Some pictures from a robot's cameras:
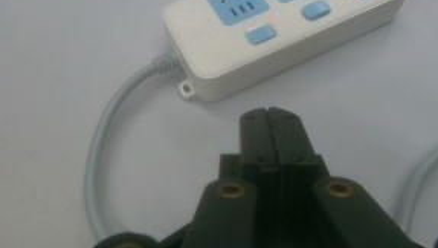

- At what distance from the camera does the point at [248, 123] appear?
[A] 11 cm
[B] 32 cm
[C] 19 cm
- [A] 11 cm
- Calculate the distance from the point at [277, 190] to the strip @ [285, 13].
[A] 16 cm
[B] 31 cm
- [A] 16 cm
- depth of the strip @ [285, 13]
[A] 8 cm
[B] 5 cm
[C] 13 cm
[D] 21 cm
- [D] 21 cm
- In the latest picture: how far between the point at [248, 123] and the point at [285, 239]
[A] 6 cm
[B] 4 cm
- [B] 4 cm
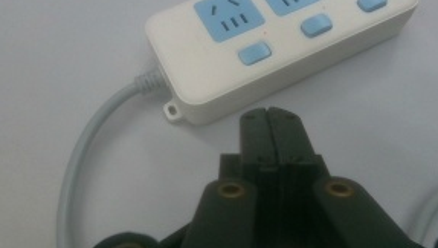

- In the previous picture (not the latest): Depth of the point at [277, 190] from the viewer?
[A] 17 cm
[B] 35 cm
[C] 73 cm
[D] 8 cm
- [D] 8 cm
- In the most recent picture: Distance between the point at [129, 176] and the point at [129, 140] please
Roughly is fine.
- 2 cm.
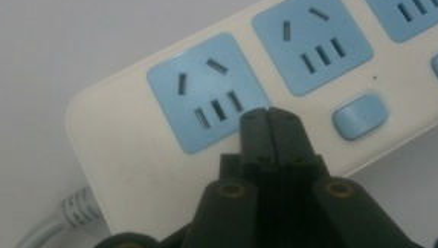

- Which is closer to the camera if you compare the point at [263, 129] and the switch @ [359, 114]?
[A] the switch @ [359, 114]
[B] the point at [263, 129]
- [B] the point at [263, 129]
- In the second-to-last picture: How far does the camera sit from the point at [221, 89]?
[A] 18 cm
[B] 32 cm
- [A] 18 cm
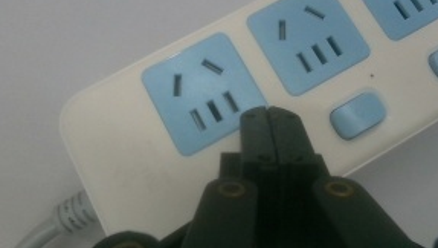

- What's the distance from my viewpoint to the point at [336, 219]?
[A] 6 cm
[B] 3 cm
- [A] 6 cm
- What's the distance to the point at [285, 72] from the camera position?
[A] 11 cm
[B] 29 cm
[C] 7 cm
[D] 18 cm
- [A] 11 cm
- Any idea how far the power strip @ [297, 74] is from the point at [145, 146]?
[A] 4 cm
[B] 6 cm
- [B] 6 cm
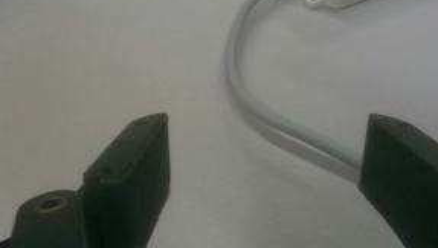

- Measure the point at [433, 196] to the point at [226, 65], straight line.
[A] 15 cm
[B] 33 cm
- [A] 15 cm
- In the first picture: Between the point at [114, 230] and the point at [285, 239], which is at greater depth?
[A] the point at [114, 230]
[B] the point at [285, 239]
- [A] the point at [114, 230]
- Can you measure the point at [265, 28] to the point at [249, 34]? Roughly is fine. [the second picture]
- 1 cm.
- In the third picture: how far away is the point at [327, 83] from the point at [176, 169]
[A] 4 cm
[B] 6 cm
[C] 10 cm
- [B] 6 cm
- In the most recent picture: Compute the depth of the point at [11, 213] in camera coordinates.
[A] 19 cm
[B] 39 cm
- [A] 19 cm
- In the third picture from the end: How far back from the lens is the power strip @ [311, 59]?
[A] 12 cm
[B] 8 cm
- [A] 12 cm
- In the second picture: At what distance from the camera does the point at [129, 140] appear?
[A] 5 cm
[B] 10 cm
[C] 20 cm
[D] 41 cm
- [C] 20 cm
